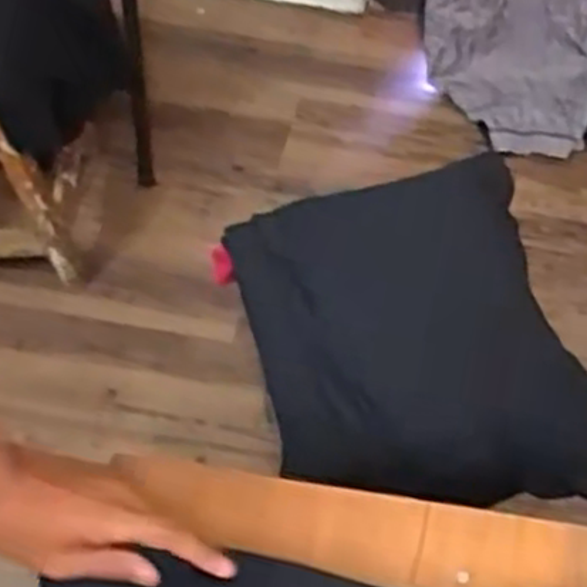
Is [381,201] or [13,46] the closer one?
[381,201]

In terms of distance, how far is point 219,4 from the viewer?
2.032m

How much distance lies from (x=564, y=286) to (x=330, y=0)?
85.9 cm

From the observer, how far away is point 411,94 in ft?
6.561

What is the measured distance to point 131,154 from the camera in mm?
1861

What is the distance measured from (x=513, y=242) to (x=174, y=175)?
906 millimetres

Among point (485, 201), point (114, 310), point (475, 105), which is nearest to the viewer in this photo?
point (485, 201)

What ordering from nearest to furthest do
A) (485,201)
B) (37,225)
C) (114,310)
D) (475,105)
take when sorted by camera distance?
1. (485,201)
2. (37,225)
3. (114,310)
4. (475,105)

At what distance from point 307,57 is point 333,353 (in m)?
1.106

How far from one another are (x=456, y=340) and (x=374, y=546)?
1.314ft

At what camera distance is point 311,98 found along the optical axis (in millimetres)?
1961

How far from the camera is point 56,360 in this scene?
1682 mm

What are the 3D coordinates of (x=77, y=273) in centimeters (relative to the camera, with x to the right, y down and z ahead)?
(-38.5, -4.1, 175.3)

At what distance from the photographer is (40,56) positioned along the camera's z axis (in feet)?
5.442

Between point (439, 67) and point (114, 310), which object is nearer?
point (114, 310)

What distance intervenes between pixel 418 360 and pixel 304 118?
3.219 feet

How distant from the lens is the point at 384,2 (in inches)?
81.48

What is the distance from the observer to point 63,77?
5.424 feet

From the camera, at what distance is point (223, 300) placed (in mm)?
1718

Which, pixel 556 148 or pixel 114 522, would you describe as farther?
pixel 556 148

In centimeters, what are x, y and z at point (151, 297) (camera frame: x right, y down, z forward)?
(-25.2, 0.3, 173.8)

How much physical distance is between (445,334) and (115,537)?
1.696ft

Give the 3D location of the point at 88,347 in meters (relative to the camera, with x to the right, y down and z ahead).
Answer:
(-0.347, 0.088, 1.685)
